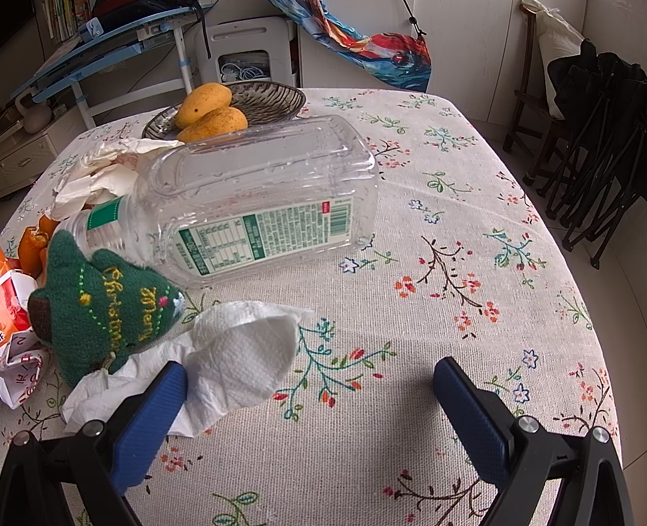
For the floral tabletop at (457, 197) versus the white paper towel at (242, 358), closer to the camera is the white paper towel.
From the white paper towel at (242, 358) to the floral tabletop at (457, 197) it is 16.1 centimetres.
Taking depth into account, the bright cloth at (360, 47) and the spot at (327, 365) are 106.6 centimetres apart.
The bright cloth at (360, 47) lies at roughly 82.7 centimetres from the camera.
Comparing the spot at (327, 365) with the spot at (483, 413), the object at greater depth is the spot at (327, 365).
